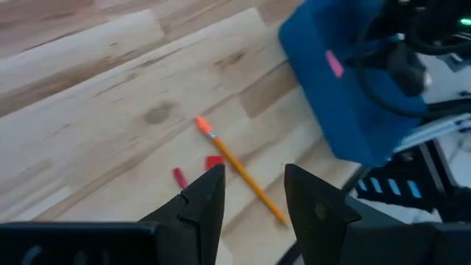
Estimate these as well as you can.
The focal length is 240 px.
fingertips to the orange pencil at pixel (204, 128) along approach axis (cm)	17.5
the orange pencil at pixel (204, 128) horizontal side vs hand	left
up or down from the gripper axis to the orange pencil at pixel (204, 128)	down
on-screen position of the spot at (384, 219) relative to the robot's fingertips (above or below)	below
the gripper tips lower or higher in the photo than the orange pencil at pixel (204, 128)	lower
